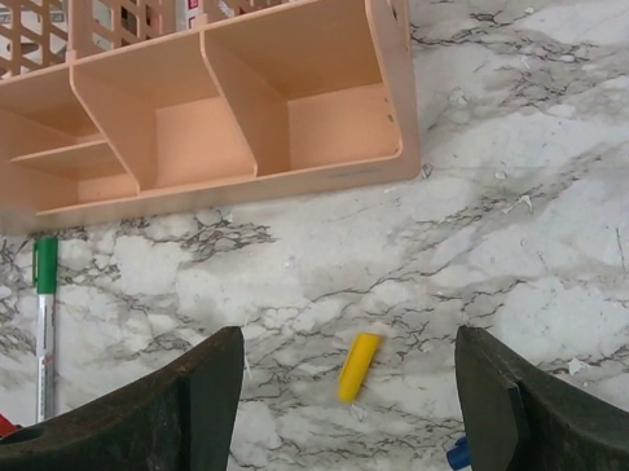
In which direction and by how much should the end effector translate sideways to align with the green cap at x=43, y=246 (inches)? 9.0 inches to the left
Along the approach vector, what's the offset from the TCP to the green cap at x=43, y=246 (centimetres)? 17.0 centimetres
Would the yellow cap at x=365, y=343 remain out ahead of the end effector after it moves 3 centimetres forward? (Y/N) Y
